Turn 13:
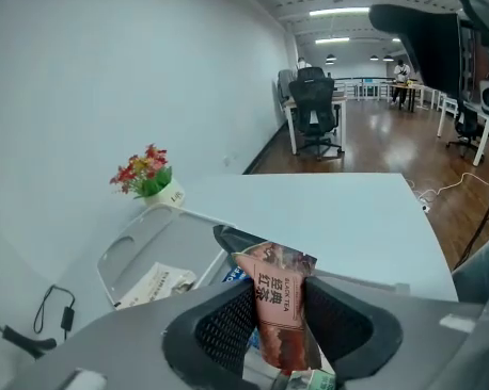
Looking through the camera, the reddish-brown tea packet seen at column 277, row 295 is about 94 millimetres away.
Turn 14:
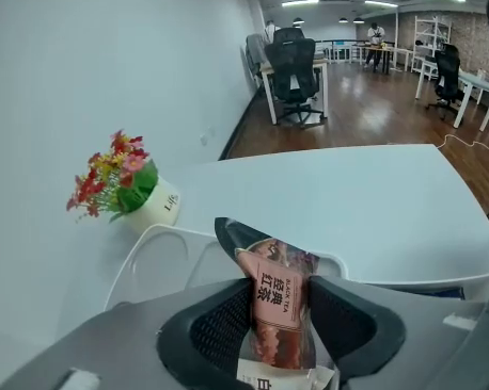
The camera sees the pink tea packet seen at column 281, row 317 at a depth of 86 millimetres.
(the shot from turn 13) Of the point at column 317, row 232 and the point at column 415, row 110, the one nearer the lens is the point at column 317, row 232.
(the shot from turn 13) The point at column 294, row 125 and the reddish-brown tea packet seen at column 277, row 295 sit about 2273 millimetres from each other.
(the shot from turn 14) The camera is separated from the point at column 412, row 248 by 148 millimetres.
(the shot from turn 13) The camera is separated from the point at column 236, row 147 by 1879 millimetres.
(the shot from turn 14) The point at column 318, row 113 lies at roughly 1900 millimetres from the camera.
